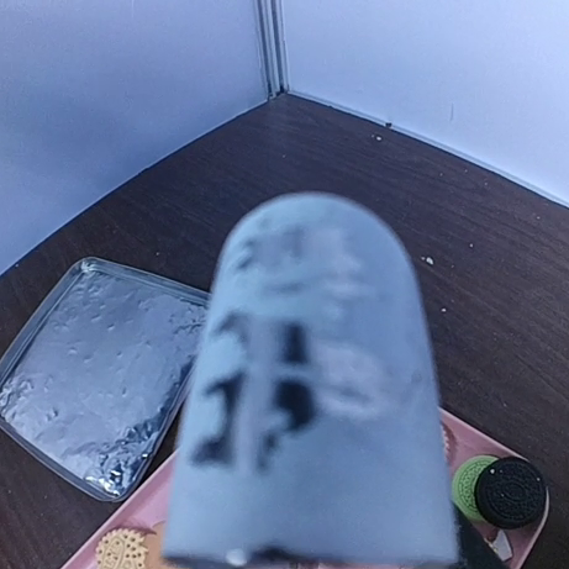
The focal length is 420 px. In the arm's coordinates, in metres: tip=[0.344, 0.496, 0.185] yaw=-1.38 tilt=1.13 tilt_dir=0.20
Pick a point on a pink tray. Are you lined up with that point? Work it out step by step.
Pink tray: pixel (142, 511)
Where the gripper would land if lowered vertically: (353, 564)
Offset right in the image: about -0.138 m
Offset up in the image: about 0.024 m
Image right, in the arm's axes = (cos(yaw), sin(yaw)) = (cos(-1.38), sin(-1.38)) = (0.190, -0.982)
Image up, in the arm's axes = (-sin(yaw), cos(yaw)) = (0.982, 0.190)
Move = offset right * image right + offset up * image up = -0.138 * (0.190, -0.982) + 0.024 * (0.982, 0.190) = (-0.003, 0.140) m
Goal = tip + move = (0.344, 0.496) + (-0.003, 0.140) = (0.341, 0.636) m
Distance to move = sqrt((-0.003)^2 + 0.140^2) = 0.140 m
Lined up (within 0.02 m)? 0.140 >= 0.02, so no
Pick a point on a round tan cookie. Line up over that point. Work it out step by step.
Round tan cookie: pixel (120, 552)
Where the gripper would land if lowered vertically: (353, 564)
Offset right in the image: about -0.145 m
Offset up in the image: about -0.008 m, after correcting for the viewing angle (in raw pixels, the point is above the landing spot)
Image right, in the arm's axes = (cos(yaw), sin(yaw)) = (cos(-1.38), sin(-1.38)) = (0.190, -0.982)
Image up, in the arm's axes = (-sin(yaw), cos(yaw)) = (0.982, 0.190)
Move = offset right * image right + offset up * image up = -0.145 * (0.190, -0.982) + (-0.008) * (0.982, 0.190) = (-0.035, 0.141) m
Goal = tip + move = (0.344, 0.496) + (-0.035, 0.141) = (0.309, 0.637) m
Distance to move = sqrt((-0.035)^2 + 0.141^2) = 0.145 m
Lined up before moving (within 0.02 m)? 0.145 >= 0.02, so no
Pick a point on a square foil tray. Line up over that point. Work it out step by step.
Square foil tray: pixel (87, 385)
Where the gripper would land if lowered vertically: (353, 564)
Offset right in the image: about -0.211 m
Offset up in the image: about 0.116 m
Image right, in the arm's axes = (cos(yaw), sin(yaw)) = (cos(-1.38), sin(-1.38)) = (0.190, -0.982)
Image up, in the arm's axes = (-sin(yaw), cos(yaw)) = (0.982, 0.190)
Move = offset right * image right + offset up * image up = -0.211 * (0.190, -0.982) + 0.116 * (0.982, 0.190) = (0.074, 0.229) m
Goal = tip + move = (0.344, 0.496) + (0.074, 0.229) = (0.418, 0.725) m
Distance to move = sqrt(0.074^2 + 0.229^2) = 0.241 m
Lined up before moving (within 0.02 m)? 0.241 >= 0.02, so no
